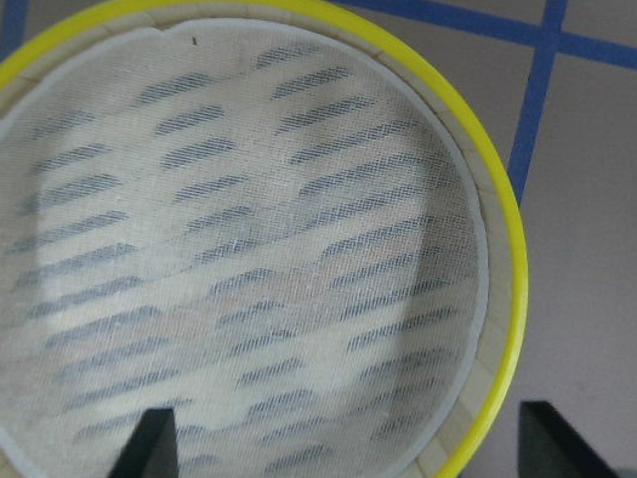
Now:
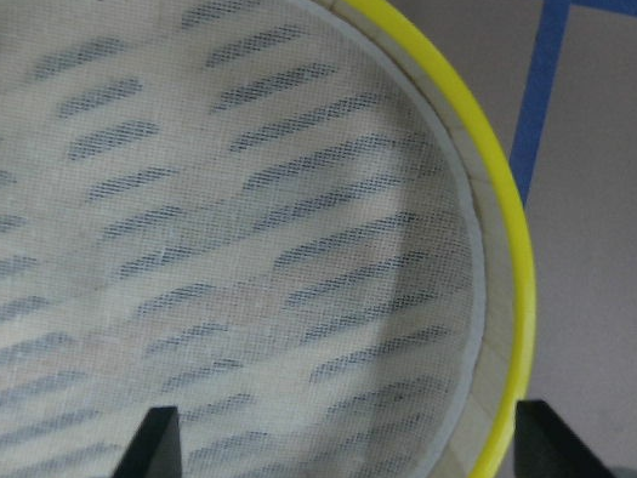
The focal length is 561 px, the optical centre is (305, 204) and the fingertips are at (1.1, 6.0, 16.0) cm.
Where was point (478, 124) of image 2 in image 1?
[486, 147]
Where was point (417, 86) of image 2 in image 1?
[440, 118]
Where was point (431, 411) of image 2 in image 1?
[443, 374]
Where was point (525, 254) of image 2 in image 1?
[522, 246]
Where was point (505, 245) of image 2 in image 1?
[505, 241]
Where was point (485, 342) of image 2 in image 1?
[488, 318]
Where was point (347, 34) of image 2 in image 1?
[386, 76]
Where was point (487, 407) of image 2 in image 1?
[489, 366]
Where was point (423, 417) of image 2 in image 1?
[437, 379]
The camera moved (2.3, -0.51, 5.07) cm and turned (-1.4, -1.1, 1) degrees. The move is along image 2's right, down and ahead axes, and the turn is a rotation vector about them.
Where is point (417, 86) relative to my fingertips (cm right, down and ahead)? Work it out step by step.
In image 1: (440, 118)
Lens distortion: small
With the camera's turn undone = (440, 118) rotated by (1.4, 1.1, -1) degrees = (450, 101)
Shift in x = 450 - 417 = 33 px
Pixels from centre = 450 - 305 = 145 px
Depth = (focal length × move right - pixels from centre × move ahead) / shift = (561 × 2.3 - 145 × 5.07) / 33 = (1290.3 - 735.15) / 33 = 555.15 / 33 = 16.8 cm
Right of the camera = (x - centre x) × depth / focal length = (417 - 305) × 16.8 / 561 = 3.4 cm
Down from the camera = (y - centre y) × depth / focal length = (86 - 204) × 16.8 / 561 = -3.5 cm
Offset = (right, down, depth) - fingertips = (3.4, -3.5, 16.8) - (1.1, 6.0, 16.0) = (2.3, -9.5, 0.8) cm
Is that point where the fingertips would close? no
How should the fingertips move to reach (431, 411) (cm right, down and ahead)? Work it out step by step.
In image 1: (443, 374)
Lens distortion: small
With the camera's turn undone = (443, 374) rotated by (1.4, 1.1, -1) degrees = (456, 357)
Shift in y = 357 - 411 = -54 px
Pixels from centre = 357 - 204 = 153 px
Depth = (focal length × move down - pixels from centre × move ahead) / shift = (561 × (-0.51) - 153 × 5.07) / (-54) = (-286.11 - 775.71) / (-54) = -1061.82 / (-54) = 19.7 cm
Right of the camera = (x - centre x) × depth / focal length = (431 - 305) × 19.7 / 561 = 4.4 cm
Down from the camera = (y - centre y) × depth / focal length = (411 - 204) × 19.7 / 561 = 7.3 cm
Offset = (right, down, depth) - fingertips = (4.4, 7.3, 19.7) - (1.1, 6.0, 16.0) = (3.3, 1.3, 3.7) cm
Is that point where the fingertips would close? no
